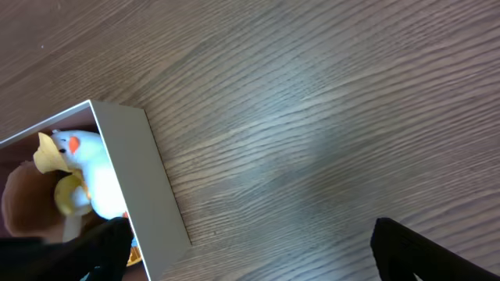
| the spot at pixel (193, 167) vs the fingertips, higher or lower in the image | higher |
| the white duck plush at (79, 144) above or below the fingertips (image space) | above |
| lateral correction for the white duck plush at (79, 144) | left |
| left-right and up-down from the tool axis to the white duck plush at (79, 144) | 19.3 cm left; 5.3 cm down |
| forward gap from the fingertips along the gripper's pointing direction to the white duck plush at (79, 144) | 18.6 cm |
